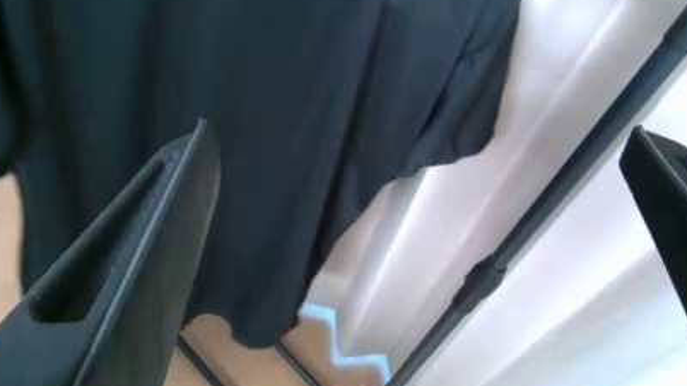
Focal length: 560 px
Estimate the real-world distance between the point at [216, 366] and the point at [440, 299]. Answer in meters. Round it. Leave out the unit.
0.5
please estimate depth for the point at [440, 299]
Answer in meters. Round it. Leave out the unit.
1.1
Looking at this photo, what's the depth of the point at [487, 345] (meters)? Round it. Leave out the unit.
1.1
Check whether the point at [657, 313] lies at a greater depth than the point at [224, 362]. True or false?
false
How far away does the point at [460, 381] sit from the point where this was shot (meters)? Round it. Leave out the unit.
1.2
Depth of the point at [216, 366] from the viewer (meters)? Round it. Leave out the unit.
1.3
